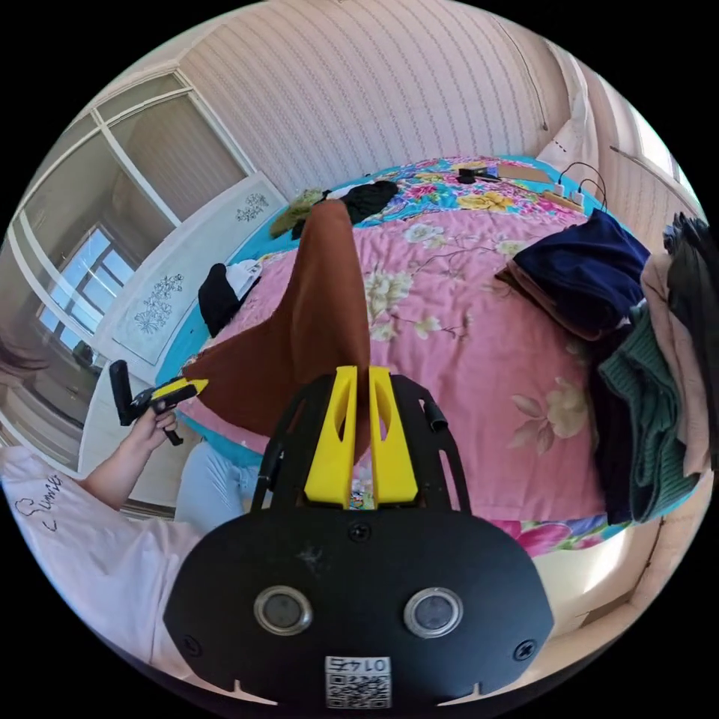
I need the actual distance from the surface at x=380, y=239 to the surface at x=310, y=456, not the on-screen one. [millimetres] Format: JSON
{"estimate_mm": 590}

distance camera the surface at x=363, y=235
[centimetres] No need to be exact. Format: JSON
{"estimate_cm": 57}

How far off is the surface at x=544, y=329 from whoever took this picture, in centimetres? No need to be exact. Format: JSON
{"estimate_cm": 25}

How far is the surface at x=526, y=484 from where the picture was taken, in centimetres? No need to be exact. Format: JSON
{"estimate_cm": 18}

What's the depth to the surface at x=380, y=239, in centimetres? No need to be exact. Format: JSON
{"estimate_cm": 51}

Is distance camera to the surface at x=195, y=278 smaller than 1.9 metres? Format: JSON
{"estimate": true}

